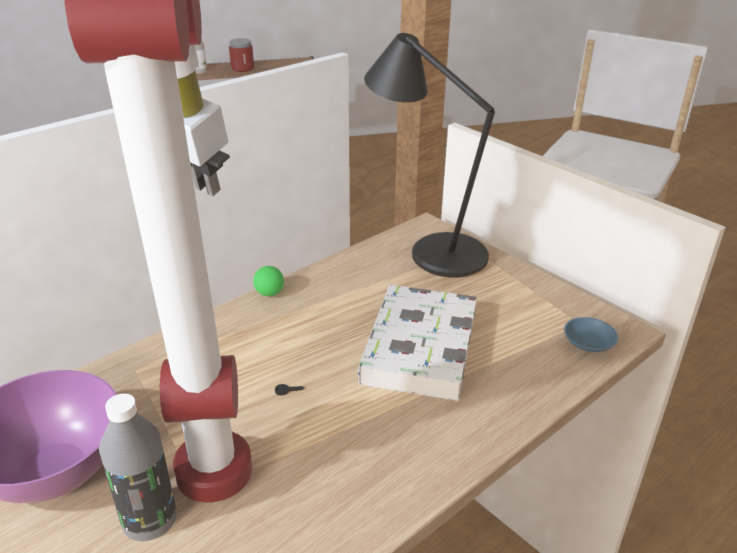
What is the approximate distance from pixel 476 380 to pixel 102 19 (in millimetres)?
738

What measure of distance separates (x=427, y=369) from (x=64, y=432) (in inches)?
20.16

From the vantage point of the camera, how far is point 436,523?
2.874ft

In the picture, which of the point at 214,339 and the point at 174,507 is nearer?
the point at 214,339

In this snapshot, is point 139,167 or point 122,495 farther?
point 122,495

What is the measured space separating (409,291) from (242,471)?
449 millimetres

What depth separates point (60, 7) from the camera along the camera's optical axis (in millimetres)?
3254

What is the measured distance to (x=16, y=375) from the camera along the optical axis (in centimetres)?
132.6

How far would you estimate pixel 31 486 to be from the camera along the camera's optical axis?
80.4 cm

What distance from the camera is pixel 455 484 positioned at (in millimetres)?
907

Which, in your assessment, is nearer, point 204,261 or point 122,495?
point 204,261

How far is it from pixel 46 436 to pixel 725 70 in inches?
176.85

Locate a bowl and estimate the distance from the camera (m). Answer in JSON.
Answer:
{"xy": [591, 334], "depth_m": 1.161}

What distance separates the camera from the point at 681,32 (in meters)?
4.09

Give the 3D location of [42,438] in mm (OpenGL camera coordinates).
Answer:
(-441, -218, -956)

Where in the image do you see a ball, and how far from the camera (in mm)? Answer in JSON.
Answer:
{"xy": [268, 281], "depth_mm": 1215}

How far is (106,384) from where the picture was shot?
936 millimetres

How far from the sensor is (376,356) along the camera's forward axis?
3.479 feet

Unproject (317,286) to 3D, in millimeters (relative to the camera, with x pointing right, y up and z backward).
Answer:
(-92, -19, -1276)
